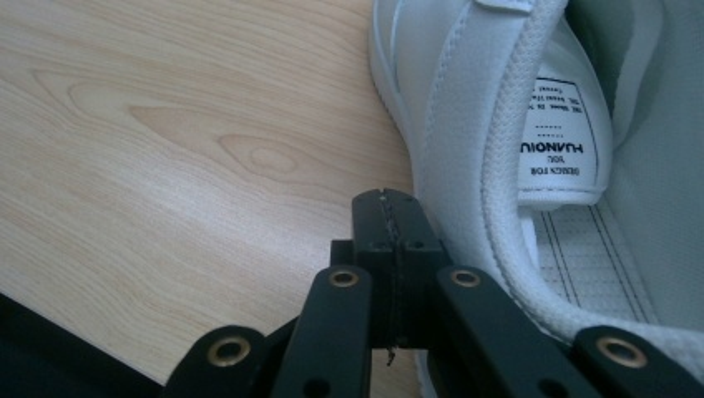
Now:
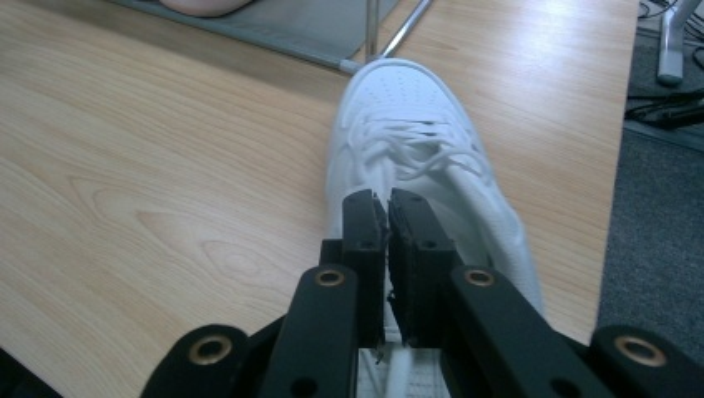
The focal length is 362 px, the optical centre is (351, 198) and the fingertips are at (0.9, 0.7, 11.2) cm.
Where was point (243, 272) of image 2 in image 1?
[276, 168]
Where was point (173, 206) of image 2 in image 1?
[176, 99]
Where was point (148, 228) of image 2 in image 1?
[145, 124]
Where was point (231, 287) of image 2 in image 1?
[263, 186]
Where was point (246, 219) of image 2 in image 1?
[272, 111]
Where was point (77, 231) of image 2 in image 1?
[50, 130]
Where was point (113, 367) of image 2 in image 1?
[118, 283]
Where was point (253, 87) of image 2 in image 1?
out of view
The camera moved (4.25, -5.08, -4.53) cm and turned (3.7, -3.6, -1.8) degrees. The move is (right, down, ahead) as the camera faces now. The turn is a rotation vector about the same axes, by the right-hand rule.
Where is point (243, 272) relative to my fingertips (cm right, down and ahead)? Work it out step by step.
In image 1: (276, 168)
Lens distortion: small
Corrected for the turn = (276, 168) rotated by (-3.7, 3.6, 1.8) degrees = (300, 190)
Shift in y = 190 - 272 = -82 px
Pixels from centre = 190 - 198 = -8 px
Depth = (focal length * move down - pixels from centre * move ahead) / shift = (362 * (-5.08) - (-8) * (-4.53)) / (-82) = (-1838.96 - 36.24) / (-82) = -1875.2 / (-82) = 22.9 cm
Right of the camera = (x - centre x) * depth / focal length = (243 - 351) * 22.9 / 362 = -6.8 cm
Down from the camera = (y - centre y) * depth / focal length = (272 - 198) * 22.9 / 362 = 4.7 cm
Offset = (right, down, depth) - fingertips = (-6.8, 4.7, 22.9) - (0.9, 0.7, 11.2) = (-7.7, 4.0, 11.7) cm
If I closed now, would that point be between the fingertips? no
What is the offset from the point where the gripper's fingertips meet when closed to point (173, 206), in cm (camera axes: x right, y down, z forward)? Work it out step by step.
In image 1: (176, 99)
Lens distortion: small
Corrected for the turn = (176, 99) rotated by (-3.7, 3.6, 1.8) degrees = (208, 121)
Shift in y = 121 - 206 = -85 px
Pixels from centre = 121 - 198 = -77 px
Depth = (focal length * move down - pixels from centre * move ahead) / shift = (362 * (-5.08) - (-77) * (-4.53)) / (-85) = (-1838.96 - 348.81) / (-85) = -2187.77 / (-85) = 25.7 cm
Right of the camera = (x - centre x) * depth / focal length = (173 - 351) * 25.7 / 362 = -12.6 cm
Down from the camera = (y - centre y) * depth / focal length = (206 - 198) * 25.7 / 362 = 0.6 cm
Offset = (right, down, depth) - fingertips = (-12.6, 0.6, 25.7) - (0.9, 0.7, 11.2) = (-13.5, -0.1, 14.5) cm
If I closed now, would that point be between the fingertips? no
